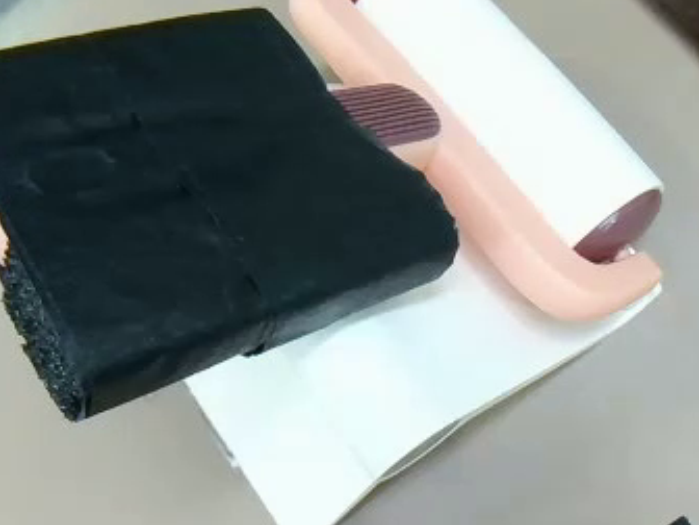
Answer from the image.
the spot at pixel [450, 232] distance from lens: 16.0 centimeters
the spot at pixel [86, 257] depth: 12.2 centimeters
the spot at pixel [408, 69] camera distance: 20.7 centimeters
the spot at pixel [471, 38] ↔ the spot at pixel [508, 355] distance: 9.2 centimeters
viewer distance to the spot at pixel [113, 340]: 11.5 centimeters
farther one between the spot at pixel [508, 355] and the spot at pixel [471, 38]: the spot at pixel [471, 38]
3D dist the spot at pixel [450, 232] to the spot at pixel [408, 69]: 6.7 centimeters
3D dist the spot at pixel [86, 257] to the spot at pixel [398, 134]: 8.7 centimeters
